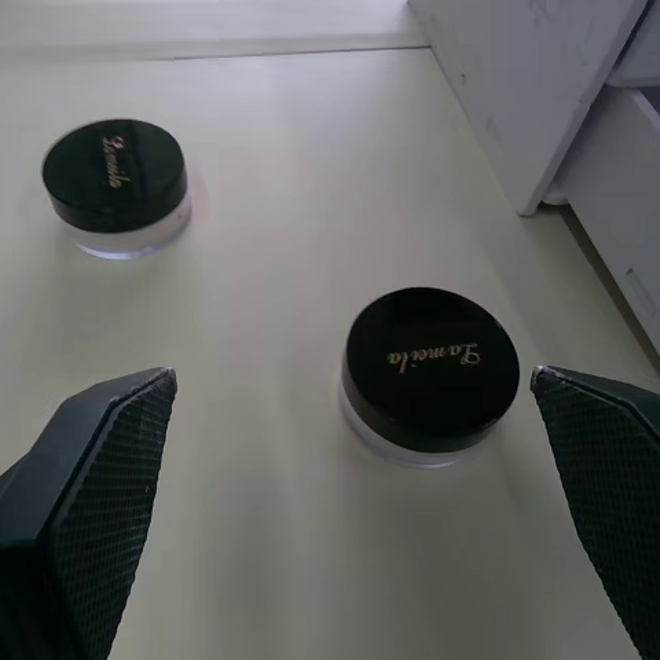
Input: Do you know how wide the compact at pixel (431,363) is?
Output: ~2.1 inches
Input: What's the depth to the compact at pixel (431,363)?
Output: ~6.0 inches
